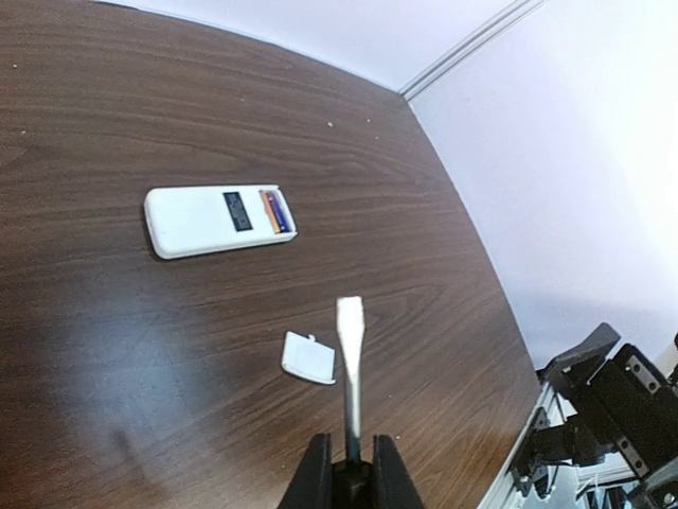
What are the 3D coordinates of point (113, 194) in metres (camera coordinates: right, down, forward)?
(-0.177, -0.053, 0.226)

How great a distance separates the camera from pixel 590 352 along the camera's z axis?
0.194 metres

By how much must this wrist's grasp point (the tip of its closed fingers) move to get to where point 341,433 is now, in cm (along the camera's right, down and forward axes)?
(-0.7, 8.9, 18.6)

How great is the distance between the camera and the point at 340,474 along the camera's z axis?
82mm

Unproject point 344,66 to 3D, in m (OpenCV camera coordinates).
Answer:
(-0.006, -0.385, 0.620)

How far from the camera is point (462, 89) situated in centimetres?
70.8

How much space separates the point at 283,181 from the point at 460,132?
1.731ft

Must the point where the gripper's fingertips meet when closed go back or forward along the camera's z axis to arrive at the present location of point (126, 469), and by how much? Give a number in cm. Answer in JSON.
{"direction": "forward", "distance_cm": 6.8}

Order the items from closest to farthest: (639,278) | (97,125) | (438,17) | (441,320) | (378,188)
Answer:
(97,125), (441,320), (378,188), (639,278), (438,17)

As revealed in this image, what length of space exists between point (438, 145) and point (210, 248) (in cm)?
65.3

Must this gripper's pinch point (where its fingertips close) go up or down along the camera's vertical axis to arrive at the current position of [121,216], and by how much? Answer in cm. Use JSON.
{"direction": "up", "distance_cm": 8.8}

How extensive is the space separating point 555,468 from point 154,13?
0.974 metres

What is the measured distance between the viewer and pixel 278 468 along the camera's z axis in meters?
0.228

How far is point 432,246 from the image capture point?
0.519m

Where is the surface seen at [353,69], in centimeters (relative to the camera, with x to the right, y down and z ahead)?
(1.0, -38.9, 63.8)

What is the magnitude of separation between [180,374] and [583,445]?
52.6 centimetres

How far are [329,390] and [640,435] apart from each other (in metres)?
0.252

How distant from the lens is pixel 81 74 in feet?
0.761

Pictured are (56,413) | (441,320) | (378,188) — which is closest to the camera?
(56,413)

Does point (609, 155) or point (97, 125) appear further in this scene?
point (609, 155)

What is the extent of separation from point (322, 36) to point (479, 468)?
27.51 inches

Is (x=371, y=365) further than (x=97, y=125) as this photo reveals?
Yes

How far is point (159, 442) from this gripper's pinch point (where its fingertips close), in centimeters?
16.0

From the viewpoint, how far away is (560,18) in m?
0.532

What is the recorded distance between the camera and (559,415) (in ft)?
2.089

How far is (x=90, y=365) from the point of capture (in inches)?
6.83

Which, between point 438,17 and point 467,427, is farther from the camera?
point 438,17
